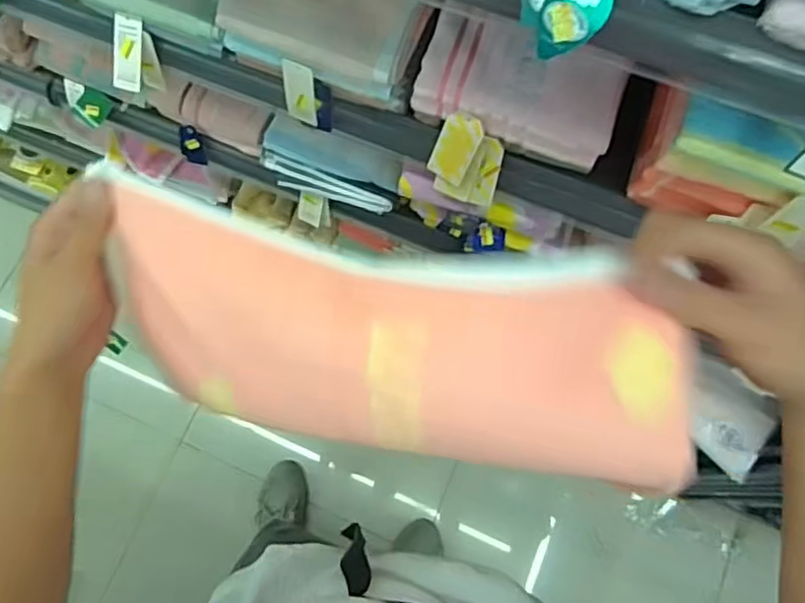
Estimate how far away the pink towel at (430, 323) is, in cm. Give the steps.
Edges: (110, 277), (694, 376)
Physical size ≈ 35.3 cm
Size in the image = √((694 − 110)² + (376 − 277)²) = 592 px
Focal length ≈ 640 px
Depth = focal length × physical size / size in the image = 640 × 35.3 / 592 = 38.2 cm
